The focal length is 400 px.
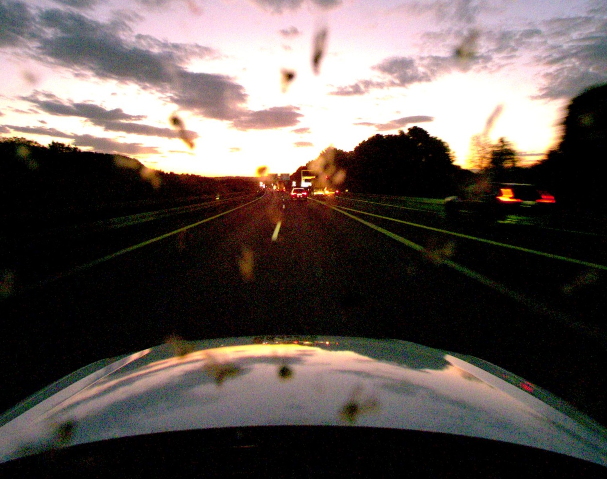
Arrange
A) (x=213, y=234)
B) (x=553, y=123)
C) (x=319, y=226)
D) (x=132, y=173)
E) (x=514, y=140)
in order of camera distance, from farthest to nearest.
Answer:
(x=514, y=140) > (x=553, y=123) > (x=132, y=173) > (x=319, y=226) > (x=213, y=234)

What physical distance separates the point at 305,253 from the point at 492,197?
8.51m

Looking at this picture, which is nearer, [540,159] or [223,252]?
[223,252]

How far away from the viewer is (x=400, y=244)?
1045 cm

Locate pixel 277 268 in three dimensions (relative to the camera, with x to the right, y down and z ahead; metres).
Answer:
(-0.50, 0.54, 7.62)

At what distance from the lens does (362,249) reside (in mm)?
9779

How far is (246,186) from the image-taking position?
57.6 metres

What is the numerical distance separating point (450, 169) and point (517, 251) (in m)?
64.0

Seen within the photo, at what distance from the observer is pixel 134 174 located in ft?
54.8

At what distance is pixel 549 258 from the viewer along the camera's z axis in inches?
328

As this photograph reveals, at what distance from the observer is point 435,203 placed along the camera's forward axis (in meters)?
28.0

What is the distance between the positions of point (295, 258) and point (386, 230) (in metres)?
6.03

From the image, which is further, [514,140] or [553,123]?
[514,140]

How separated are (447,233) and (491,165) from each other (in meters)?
26.8

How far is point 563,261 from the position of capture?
8025mm

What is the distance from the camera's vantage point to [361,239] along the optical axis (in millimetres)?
11508

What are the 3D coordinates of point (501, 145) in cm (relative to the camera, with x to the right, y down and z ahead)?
(1741, -818, 3536)

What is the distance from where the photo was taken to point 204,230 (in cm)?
1493

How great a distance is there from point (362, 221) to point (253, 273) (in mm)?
10568

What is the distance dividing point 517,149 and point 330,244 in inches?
1244

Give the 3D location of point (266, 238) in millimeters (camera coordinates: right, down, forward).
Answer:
(-1121, -33, 11993)

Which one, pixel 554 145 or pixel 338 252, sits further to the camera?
pixel 554 145

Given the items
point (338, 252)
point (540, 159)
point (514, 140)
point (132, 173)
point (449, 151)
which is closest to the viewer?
point (338, 252)
